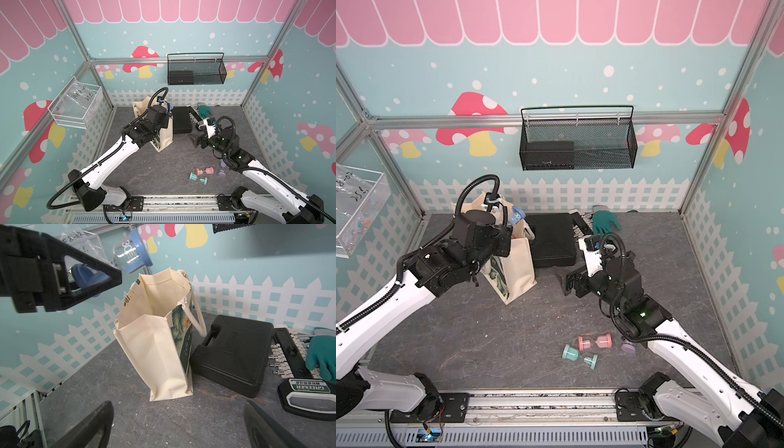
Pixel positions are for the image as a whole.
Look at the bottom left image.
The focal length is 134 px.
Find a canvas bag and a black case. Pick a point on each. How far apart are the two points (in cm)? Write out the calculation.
Canvas bag: at (154, 352), depth ≈ 31.2 cm
Black case: at (232, 354), depth ≈ 37.7 cm
Gap across the image ≈ 21.0 cm
Depth gap = 37.7 − 31.2 = 6.5 cm
Straight-line distance = √(gap across the image² + depth gap²) = √(21.0² + 6.5²) = 22.0 cm
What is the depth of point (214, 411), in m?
0.345
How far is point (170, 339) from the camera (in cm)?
27.1
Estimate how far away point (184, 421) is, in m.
0.344
